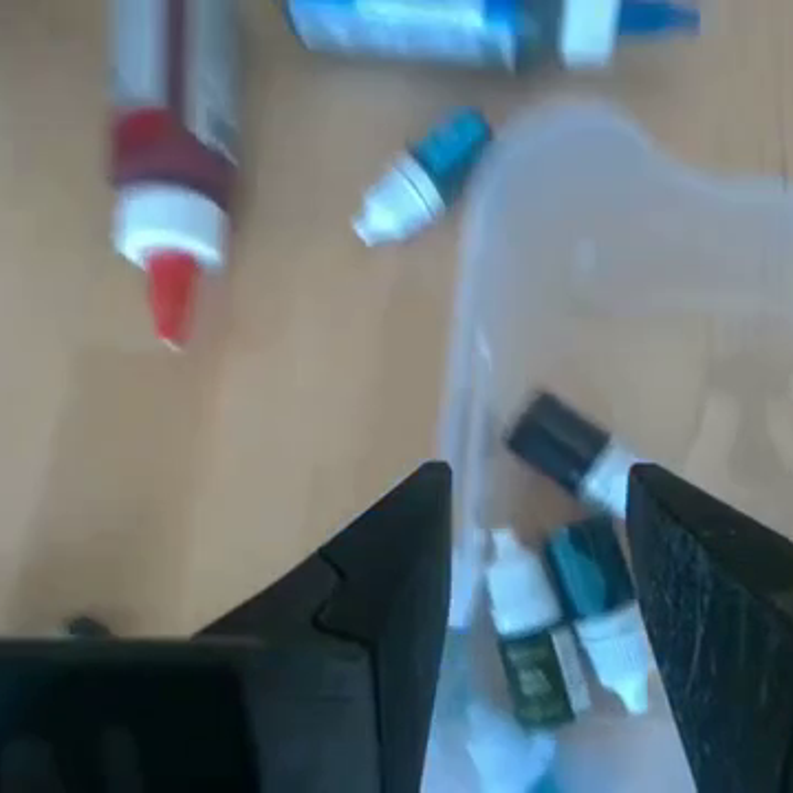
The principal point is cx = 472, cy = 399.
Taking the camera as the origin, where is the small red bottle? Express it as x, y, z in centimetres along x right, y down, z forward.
(-8.2, -9.9, 19.5)

